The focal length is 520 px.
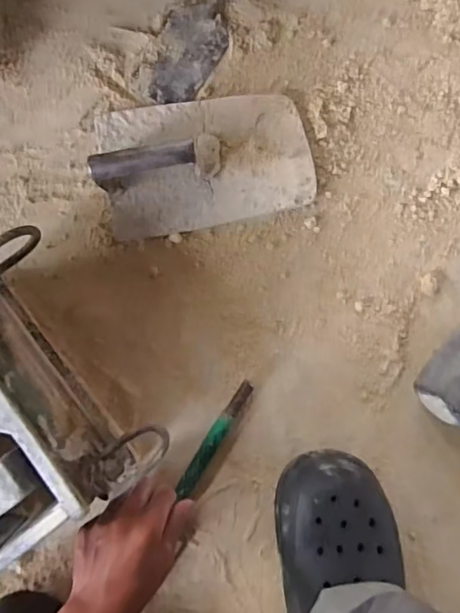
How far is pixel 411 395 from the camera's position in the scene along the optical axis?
0.587 m

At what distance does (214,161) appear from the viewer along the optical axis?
1.828 feet

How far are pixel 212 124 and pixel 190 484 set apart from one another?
1.270 ft

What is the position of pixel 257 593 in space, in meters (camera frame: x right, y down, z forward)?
(0.030, 0.294, 0.578)

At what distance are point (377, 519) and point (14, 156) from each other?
0.540 metres

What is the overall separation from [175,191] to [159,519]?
0.327 meters

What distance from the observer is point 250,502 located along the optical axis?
58.1 cm

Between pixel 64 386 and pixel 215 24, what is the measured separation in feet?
1.402

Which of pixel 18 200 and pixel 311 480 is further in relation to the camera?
pixel 18 200

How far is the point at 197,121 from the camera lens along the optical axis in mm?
558

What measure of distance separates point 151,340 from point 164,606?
0.911ft

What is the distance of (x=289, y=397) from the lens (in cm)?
58.3

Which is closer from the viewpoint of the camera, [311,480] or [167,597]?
[311,480]

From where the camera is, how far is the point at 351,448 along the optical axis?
58.6 cm

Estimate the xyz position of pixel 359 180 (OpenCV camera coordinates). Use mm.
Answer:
(147, -144, 568)

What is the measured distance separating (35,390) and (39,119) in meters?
0.295

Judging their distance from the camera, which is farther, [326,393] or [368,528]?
[326,393]

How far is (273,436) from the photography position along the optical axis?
0.582 m

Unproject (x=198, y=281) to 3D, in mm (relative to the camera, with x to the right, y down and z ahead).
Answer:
(-34, -29, 573)

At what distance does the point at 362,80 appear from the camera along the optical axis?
556 millimetres

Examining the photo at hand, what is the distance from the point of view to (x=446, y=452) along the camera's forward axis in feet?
1.929
